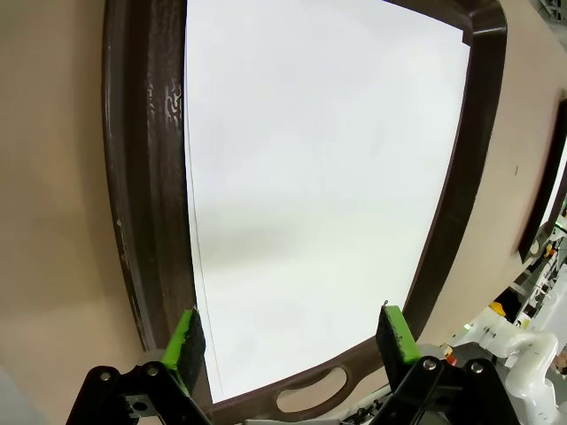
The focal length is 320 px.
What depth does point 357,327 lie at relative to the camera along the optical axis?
0.298m

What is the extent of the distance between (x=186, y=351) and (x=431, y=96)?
22.9 cm

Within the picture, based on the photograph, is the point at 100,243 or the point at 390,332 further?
the point at 100,243

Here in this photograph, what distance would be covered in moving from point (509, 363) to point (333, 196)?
1027 mm

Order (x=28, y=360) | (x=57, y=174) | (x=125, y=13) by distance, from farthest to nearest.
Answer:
(x=28, y=360), (x=57, y=174), (x=125, y=13)

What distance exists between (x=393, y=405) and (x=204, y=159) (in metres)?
0.128

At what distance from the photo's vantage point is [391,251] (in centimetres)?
26.6

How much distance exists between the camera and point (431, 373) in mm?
82

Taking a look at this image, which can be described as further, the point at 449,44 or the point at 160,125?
the point at 449,44

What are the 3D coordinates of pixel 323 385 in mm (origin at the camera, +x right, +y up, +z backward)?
(48, -196, -331)

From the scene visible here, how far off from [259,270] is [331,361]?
0.172 m

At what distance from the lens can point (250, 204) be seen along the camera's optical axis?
6.81 inches

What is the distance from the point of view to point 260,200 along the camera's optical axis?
0.575 ft

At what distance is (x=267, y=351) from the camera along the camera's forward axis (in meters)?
0.240

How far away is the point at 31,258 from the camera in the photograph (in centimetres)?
12.5

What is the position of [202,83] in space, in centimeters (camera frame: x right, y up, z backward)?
(-3.5, 5.9, -13.2)

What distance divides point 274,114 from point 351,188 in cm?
7.8

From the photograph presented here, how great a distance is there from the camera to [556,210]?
2.159ft

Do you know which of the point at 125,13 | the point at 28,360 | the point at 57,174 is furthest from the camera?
the point at 28,360

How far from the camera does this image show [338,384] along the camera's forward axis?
35.2cm

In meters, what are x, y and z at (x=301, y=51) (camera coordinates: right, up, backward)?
(0.010, 0.084, -0.149)

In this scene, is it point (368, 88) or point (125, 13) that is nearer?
point (125, 13)

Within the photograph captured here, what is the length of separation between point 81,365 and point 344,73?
24.2cm
